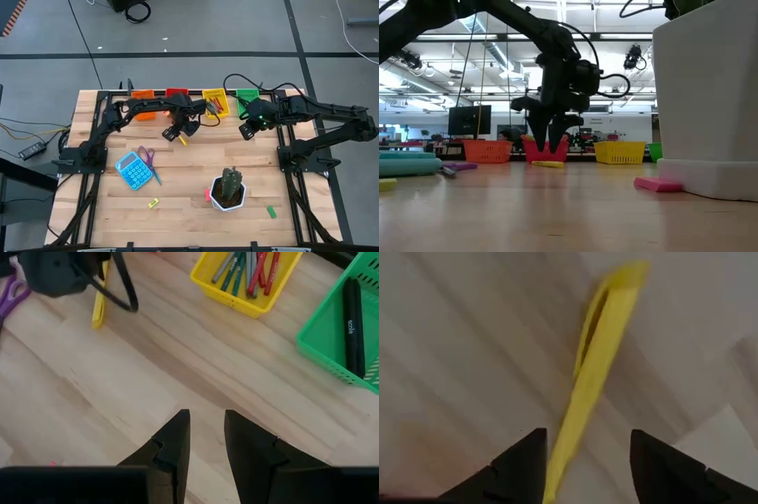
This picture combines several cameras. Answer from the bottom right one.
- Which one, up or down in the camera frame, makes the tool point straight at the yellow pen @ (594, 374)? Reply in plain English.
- In this camera frame, the fingers aim at the yellow pen @ (594, 374) once they move up.
